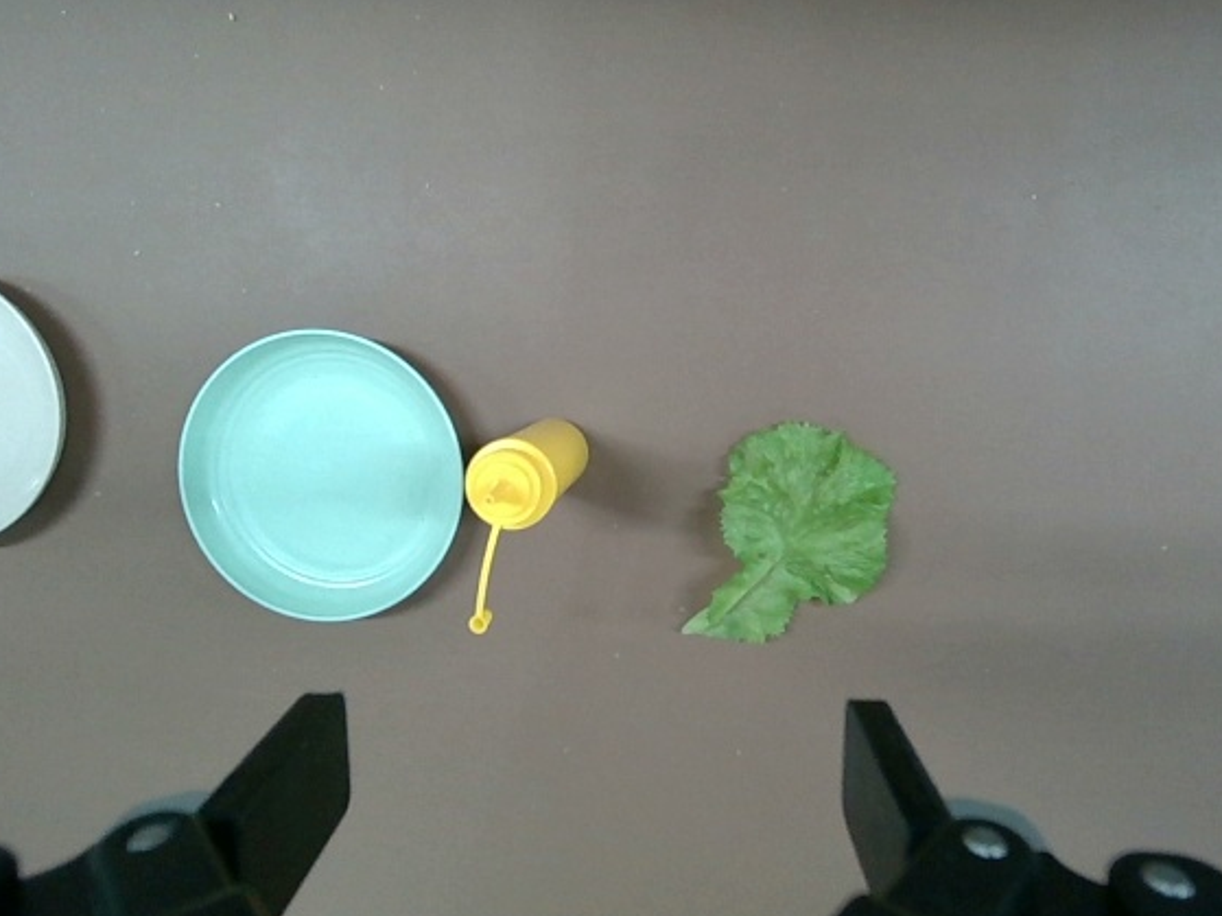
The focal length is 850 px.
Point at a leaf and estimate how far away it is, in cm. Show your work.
Location: (807, 495)
Edges: (774, 634), (828, 431)
Size in pixels = sqrt((828 - 774)**2 + (634 - 431)**2) = 210 px
True size ~ 14.0 cm
Distance from the camera = focal length * true size / size in pixels = 850 * 14.0 / 210 = 56.7 cm
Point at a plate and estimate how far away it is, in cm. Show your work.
Location: (320, 473)
Edges: (321, 331), (321, 619)
Size in pixels = 619 - 331 = 288 px
True size ~ 19.6 cm
Distance from the camera = focal length * true size / size in pixels = 850 * 19.6 / 288 = 57.8 cm
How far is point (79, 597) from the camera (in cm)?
61.3
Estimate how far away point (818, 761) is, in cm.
58.2
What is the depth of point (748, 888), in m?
0.59
